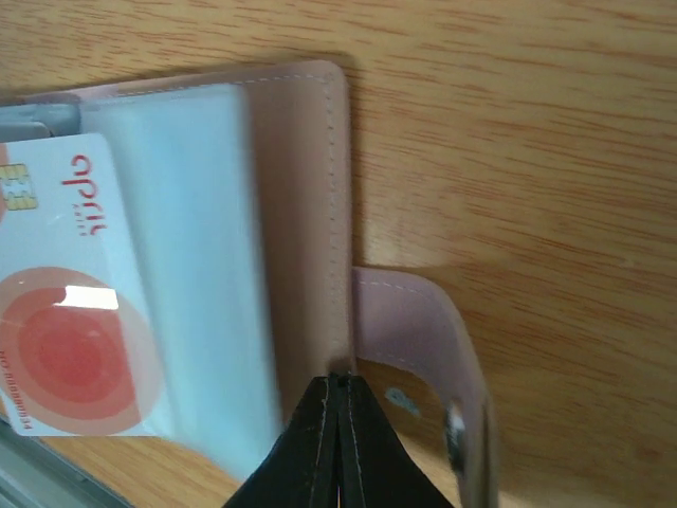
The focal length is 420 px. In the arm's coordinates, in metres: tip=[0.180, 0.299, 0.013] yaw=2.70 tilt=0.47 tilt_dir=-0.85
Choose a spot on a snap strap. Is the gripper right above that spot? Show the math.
Snap strap: at (423, 339)
Where the gripper would land: (346, 387)
Gap right in the image ≈ 0.018 m
Gap up in the image ≈ 0.017 m
Image right, in the arm's axes = (cos(yaw), sin(yaw)) = (cos(2.70), sin(2.70)) = (-0.904, 0.427)
Image up, in the arm's axes = (-sin(yaw), cos(yaw)) = (-0.427, -0.904)
Move = gap right * image right + gap up * image up = 0.018 * (-0.904, 0.427) + 0.017 * (-0.427, -0.904) = (-0.024, -0.008) m
New position = tip + move = (0.180, 0.299) + (-0.024, -0.008) = (0.156, 0.291) m
Length of the move = sqrt((-0.024)^2 + (-0.008)^2) = 0.025 m
Lined up (within 0.02 m)? 0.025 >= 0.02, so no
